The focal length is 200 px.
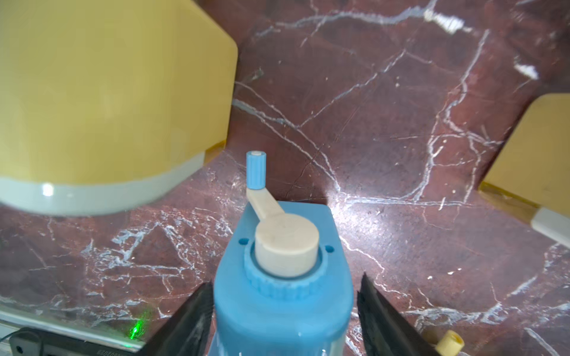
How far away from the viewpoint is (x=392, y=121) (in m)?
0.119

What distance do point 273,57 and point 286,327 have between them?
11.7cm

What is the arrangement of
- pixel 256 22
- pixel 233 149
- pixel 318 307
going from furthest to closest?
pixel 233 149 → pixel 256 22 → pixel 318 307

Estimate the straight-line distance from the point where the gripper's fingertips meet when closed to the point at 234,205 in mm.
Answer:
68

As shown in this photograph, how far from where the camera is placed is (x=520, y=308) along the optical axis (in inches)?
6.38

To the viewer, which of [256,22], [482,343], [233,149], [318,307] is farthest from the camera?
[482,343]

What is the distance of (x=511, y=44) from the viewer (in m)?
0.103

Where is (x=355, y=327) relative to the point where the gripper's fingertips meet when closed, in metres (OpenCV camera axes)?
(0.064, 0.075, 0.083)

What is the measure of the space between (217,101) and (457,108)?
0.133 m

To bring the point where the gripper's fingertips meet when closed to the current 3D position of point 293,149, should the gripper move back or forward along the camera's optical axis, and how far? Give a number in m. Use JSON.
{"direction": "forward", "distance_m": 0.032}

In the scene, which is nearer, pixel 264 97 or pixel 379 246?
pixel 264 97

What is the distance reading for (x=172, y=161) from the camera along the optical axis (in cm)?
6.8

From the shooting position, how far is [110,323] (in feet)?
0.636

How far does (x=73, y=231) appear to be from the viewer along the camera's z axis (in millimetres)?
159

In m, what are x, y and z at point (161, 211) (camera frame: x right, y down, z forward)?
(-0.091, 0.024, 0.148)

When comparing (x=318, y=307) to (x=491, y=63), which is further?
(x=491, y=63)

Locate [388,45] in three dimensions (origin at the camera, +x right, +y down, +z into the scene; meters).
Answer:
(0.055, -0.066, 0.106)

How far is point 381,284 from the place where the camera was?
16.1 centimetres

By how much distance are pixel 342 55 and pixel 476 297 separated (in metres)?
0.203

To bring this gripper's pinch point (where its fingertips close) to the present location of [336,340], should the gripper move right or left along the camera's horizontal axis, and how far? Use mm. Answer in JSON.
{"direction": "right", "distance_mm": 18}

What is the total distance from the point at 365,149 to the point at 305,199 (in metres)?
0.049

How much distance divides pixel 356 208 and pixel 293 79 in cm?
8.9

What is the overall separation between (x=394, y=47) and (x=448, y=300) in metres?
0.185

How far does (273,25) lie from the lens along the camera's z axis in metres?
0.106

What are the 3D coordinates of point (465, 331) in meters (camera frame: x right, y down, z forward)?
(0.158, 0.126, 0.174)

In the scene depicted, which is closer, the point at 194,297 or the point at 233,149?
the point at 194,297

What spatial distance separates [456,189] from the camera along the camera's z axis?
0.430ft
